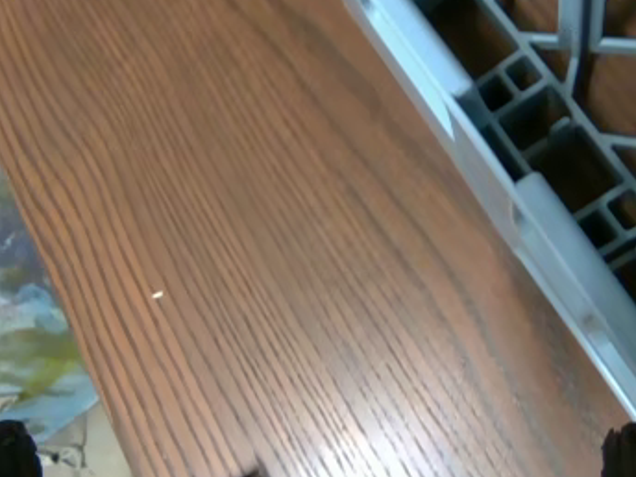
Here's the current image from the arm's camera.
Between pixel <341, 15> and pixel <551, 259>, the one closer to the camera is pixel <551, 259>.
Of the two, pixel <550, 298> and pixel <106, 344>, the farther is pixel <106, 344>.
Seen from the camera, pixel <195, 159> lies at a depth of 313 millimetres.
